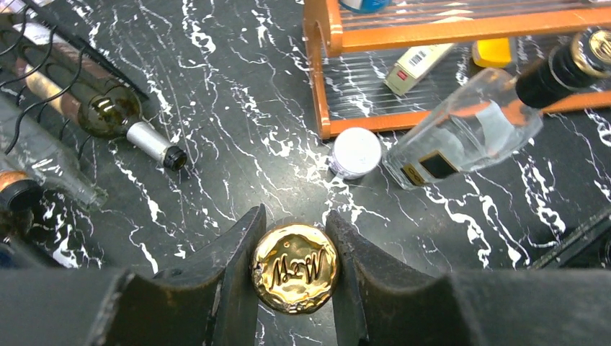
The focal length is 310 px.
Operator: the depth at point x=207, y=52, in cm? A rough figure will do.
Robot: approximately 45 cm
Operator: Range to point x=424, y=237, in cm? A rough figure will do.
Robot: approximately 42 cm
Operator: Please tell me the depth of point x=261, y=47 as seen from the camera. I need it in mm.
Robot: approximately 459 mm
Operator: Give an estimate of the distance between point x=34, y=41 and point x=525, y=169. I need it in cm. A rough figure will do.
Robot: approximately 66 cm
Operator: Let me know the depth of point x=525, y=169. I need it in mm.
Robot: approximately 439 mm
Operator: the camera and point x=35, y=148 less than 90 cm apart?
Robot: yep
